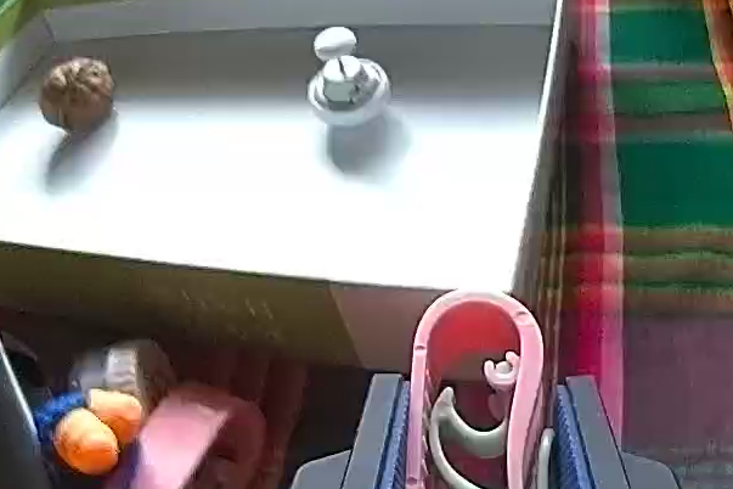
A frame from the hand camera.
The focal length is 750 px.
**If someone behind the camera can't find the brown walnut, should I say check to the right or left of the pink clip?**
left

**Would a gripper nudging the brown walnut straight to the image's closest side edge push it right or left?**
left

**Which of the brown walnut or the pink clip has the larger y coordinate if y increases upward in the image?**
the brown walnut

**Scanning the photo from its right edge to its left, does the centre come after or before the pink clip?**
after

